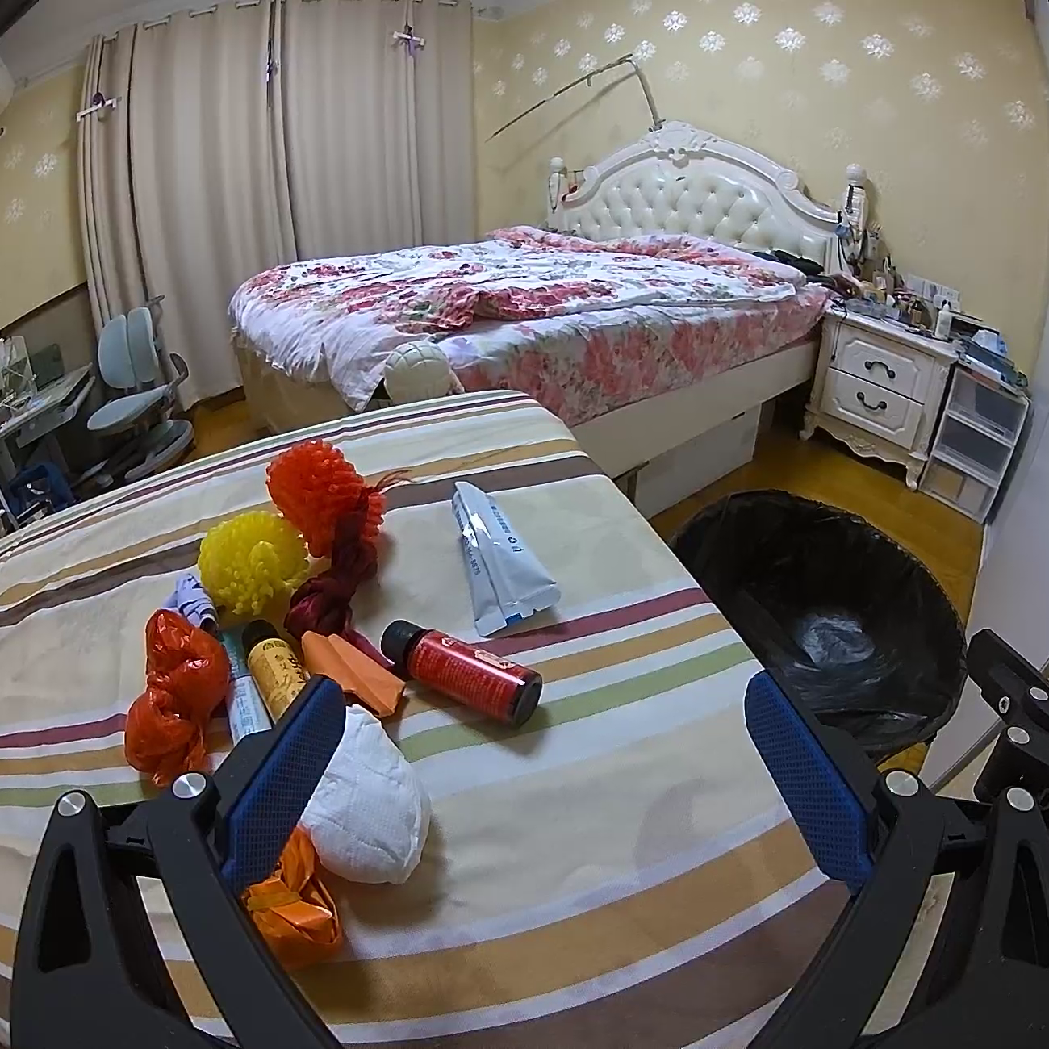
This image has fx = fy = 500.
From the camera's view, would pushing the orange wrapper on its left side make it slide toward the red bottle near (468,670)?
yes
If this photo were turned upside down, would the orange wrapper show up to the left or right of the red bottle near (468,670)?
right
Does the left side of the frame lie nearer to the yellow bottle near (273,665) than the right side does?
yes
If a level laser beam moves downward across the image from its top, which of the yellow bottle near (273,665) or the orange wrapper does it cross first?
the yellow bottle
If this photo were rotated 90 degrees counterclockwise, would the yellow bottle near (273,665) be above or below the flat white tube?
below
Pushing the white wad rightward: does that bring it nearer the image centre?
yes
